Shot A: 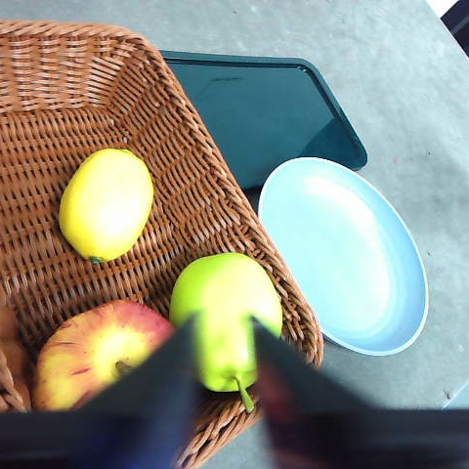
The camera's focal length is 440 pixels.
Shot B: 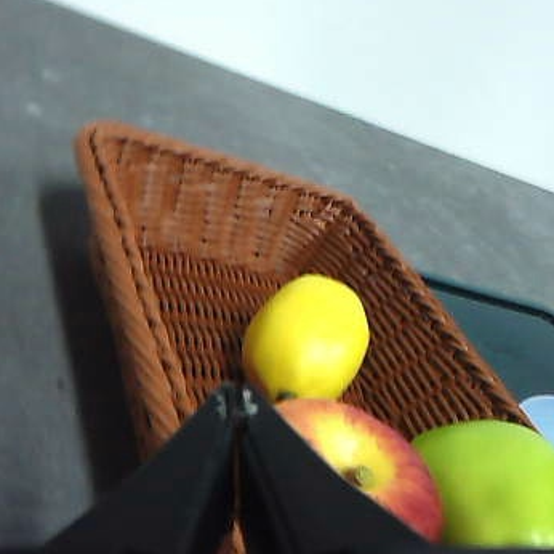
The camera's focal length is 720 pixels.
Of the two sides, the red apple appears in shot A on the left.
